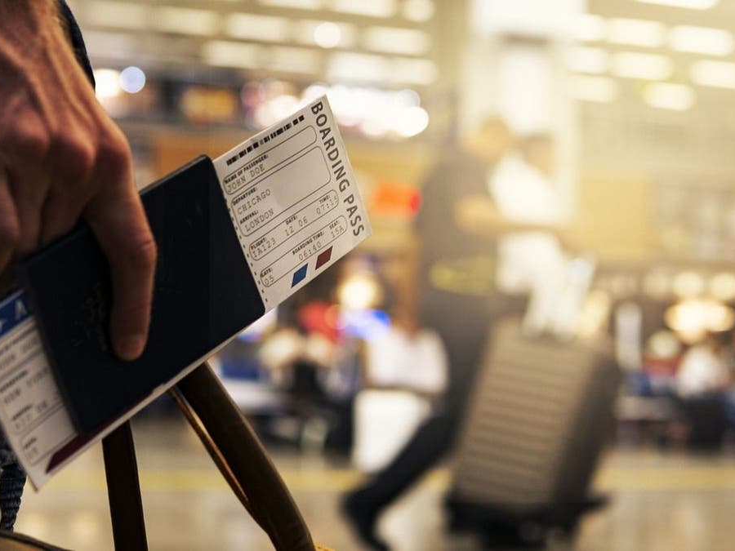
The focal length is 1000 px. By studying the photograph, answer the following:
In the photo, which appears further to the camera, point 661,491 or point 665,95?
point 665,95

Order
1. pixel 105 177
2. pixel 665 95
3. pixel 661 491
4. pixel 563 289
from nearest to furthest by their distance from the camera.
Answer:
pixel 105 177, pixel 563 289, pixel 661 491, pixel 665 95

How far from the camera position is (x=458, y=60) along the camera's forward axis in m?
11.7

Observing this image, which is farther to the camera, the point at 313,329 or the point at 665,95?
the point at 665,95

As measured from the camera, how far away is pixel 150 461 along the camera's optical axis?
795 cm

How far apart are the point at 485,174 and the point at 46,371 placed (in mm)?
4006

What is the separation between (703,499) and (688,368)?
9.21 meters

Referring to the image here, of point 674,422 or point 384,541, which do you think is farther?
point 674,422

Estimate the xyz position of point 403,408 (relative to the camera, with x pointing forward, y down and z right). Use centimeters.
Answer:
(797, 106, 29)

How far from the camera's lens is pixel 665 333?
1826cm

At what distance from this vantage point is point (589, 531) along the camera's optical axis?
16.7 ft

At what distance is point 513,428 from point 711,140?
48.8 ft

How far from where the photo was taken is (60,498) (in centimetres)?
537

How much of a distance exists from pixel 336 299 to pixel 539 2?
796 centimetres

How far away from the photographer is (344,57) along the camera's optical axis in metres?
17.1

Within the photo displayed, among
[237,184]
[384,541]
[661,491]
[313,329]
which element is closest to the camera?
[237,184]

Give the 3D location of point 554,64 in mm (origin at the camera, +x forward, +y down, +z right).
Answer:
(8917, -1879, 1657)

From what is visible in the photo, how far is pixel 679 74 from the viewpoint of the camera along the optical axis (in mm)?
15530

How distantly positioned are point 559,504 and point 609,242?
12.6m

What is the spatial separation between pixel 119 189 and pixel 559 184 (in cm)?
884

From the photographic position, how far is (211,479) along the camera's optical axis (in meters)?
6.63

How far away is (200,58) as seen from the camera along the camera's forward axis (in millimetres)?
16740

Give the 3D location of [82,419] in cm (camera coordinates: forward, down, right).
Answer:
(59, 9, -17)
